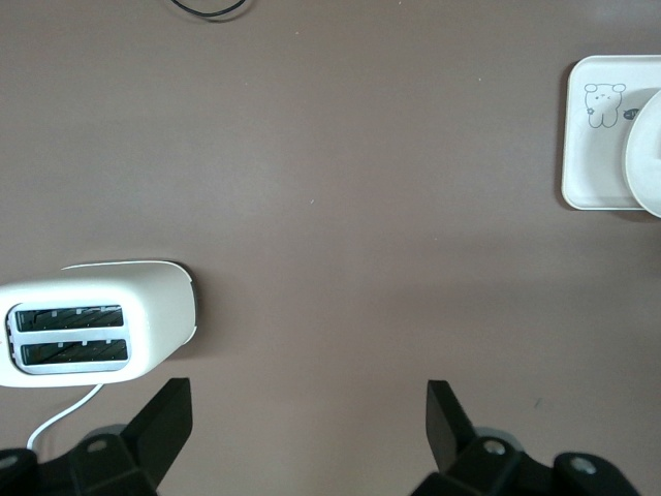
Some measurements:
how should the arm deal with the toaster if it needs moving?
Grip it by the outer sides, keep out of the slots and watch that the cord doesn't snag.
Where along the depth axis is pixel <1, 199>, counting from the camera? I need it in inches. Roughly is fine.
24 inches
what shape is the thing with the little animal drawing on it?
rectangle with rounded corners
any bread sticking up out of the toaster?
no, none sticking up
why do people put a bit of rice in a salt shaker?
The rice soaks up moisture so the salt doesn't clump.
the depth at the tray at <593, 155>? I need it in inches. Roughly is fine.
23 inches
